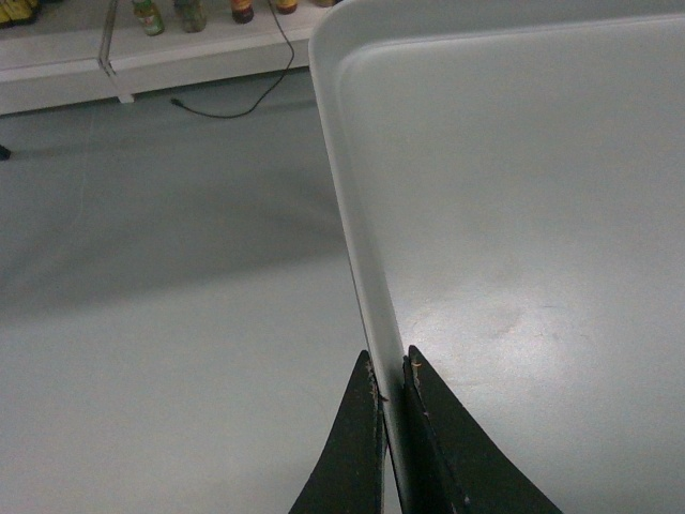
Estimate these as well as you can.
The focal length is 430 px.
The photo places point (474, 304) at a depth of 10.9 centimetres.
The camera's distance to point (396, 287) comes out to 11.1 centimetres.
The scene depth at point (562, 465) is 9.8 centimetres.
